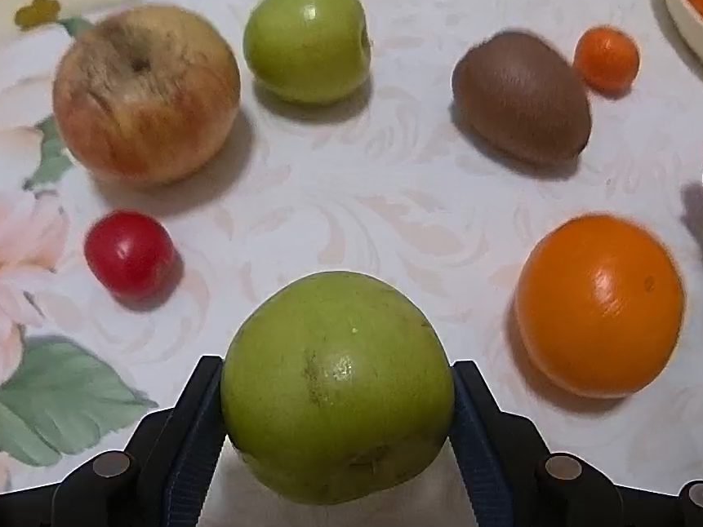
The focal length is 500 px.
Query: To make space for a caption beside the green apple located at (335, 381), away from the cherry tomato located at (131, 255), should the image be padded on the left or right edge?
Options: right | left
Result: right
Query: Suppose the camera were aimed squarely at the green apple located at (335, 381). Which way, right or left, should it pan to center the cherry tomato located at (131, 255)?
Options: right | left
Result: left
Query: Would you advise leaving a bigger empty area for the large russet apple located at (145, 86) than for the cherry tomato located at (131, 255) on a desk?
Options: yes | no
Result: yes
Query: Would a sleeve tailored to the large russet apple located at (145, 86) be too loose on the cherry tomato located at (131, 255)?
Options: no | yes
Result: yes
